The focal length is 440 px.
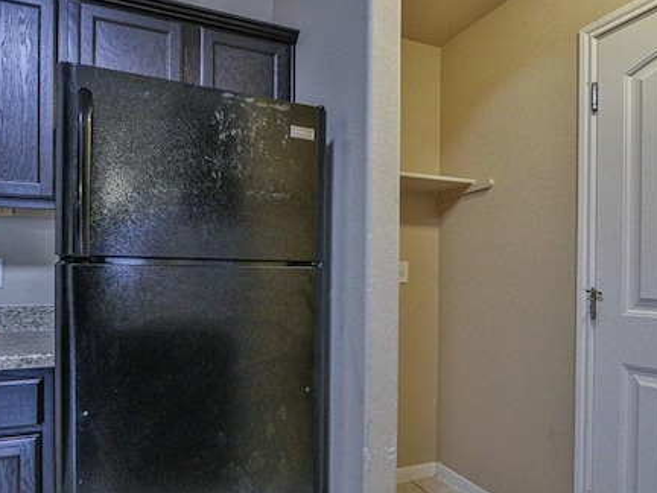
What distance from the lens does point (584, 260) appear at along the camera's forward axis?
1739 millimetres

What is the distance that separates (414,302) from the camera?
2.49 m

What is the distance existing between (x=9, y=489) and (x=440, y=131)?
8.20ft

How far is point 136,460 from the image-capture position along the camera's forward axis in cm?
112

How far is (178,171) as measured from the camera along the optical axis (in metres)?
1.21

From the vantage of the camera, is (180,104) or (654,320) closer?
(180,104)

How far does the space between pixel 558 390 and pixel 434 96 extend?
1708 millimetres

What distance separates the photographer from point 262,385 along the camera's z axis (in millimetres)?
1277

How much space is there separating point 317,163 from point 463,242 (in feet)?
4.20

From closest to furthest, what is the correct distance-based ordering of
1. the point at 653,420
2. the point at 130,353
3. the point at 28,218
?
the point at 130,353 < the point at 653,420 < the point at 28,218

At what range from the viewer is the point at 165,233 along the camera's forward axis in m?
1.19

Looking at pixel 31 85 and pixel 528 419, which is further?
pixel 528 419

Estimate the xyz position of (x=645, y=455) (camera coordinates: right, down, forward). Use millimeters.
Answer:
(1105, 731, 1497)

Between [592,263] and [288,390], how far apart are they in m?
1.28

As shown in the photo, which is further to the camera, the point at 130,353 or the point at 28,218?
the point at 28,218

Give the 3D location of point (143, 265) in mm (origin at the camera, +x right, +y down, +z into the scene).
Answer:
(-493, 53, 1160)

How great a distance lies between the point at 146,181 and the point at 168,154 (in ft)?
0.31

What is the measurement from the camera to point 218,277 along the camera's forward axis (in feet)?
4.08

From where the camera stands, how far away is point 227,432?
1.23 meters

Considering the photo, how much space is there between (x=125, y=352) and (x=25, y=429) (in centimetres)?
41

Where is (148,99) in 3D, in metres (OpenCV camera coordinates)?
(-0.48, -0.39, 1.18)

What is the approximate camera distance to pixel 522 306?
79.6 inches

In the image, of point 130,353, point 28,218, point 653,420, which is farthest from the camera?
point 28,218
